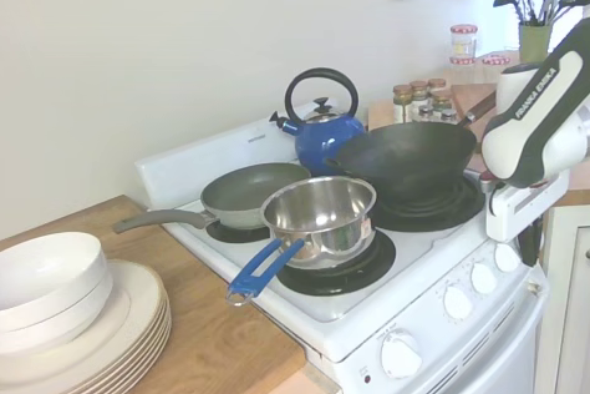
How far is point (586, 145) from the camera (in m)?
0.625
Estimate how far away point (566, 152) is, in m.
0.614
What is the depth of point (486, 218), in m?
0.749
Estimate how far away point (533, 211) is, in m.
0.781
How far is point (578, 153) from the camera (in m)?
0.624
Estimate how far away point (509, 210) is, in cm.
73.4
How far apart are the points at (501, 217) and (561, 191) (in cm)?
17.4
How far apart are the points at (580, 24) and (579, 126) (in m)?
0.165
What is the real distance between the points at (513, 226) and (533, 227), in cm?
7.6
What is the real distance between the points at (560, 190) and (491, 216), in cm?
17.1
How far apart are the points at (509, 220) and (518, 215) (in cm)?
2.3
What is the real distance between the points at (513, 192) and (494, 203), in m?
0.035
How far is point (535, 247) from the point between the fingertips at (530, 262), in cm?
3.7
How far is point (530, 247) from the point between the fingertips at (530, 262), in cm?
4.7
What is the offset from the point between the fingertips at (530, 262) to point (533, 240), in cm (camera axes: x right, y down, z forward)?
-0.6, -4.5, -3.1
